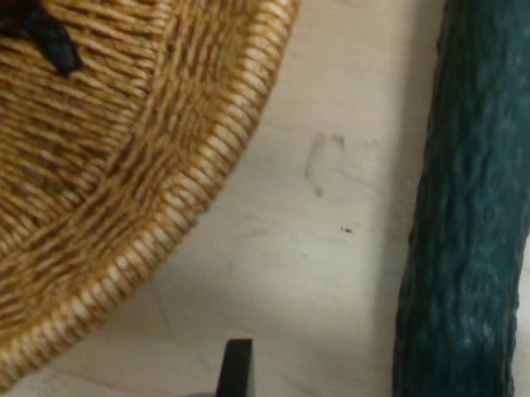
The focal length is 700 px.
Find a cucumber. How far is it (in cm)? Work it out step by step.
Pixel: (500, 46)
Opposite edges: (414, 222), (526, 238)
Apparent size = sqrt((526 - 414)**2 + (238 - 222)**2) = 113 px
Physical size ~ 3.4 cm
Distance = focal length * physical size / apparent size = 700 * 3.4 / 113 = 21.1 cm
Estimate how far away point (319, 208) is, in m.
0.249
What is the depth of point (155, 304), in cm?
25.1
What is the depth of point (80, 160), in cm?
23.7
